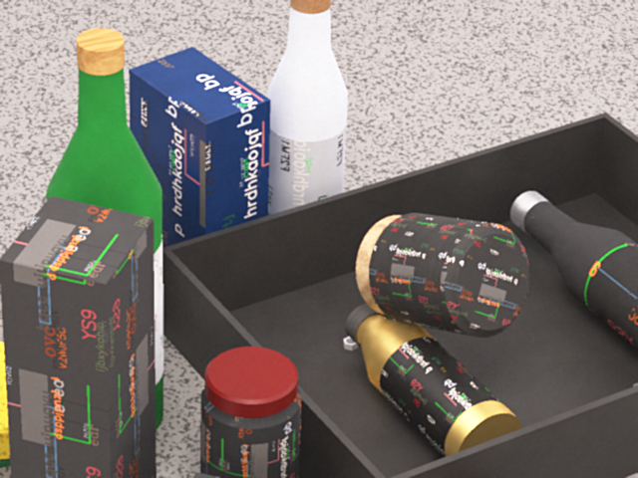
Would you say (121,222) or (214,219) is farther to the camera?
(214,219)

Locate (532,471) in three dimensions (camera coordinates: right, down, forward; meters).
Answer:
(0.141, 0.154, 1.535)

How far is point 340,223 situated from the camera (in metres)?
1.747

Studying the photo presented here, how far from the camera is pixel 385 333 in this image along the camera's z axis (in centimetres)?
163.4

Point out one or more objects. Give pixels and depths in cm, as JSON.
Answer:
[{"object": "bottle", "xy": [306, 114], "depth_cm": 170.9}, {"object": "jar", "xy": [250, 415], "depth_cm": 147.5}]

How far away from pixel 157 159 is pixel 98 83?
10.15 inches

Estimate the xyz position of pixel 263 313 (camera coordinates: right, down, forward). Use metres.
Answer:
(-0.041, 0.055, 1.733)

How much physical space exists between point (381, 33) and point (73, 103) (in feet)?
0.978

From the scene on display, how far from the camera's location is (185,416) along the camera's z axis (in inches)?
64.31

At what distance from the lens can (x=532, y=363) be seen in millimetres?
1692

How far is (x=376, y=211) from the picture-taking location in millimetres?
1761

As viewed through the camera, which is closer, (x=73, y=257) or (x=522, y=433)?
(x=73, y=257)

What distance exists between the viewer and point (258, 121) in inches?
66.16

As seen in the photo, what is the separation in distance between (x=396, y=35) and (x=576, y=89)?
0.582 feet

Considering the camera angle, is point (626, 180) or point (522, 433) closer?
point (522, 433)

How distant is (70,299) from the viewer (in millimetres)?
1406

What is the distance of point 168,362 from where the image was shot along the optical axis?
168.4 cm

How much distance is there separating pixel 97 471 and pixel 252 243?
28.9 centimetres
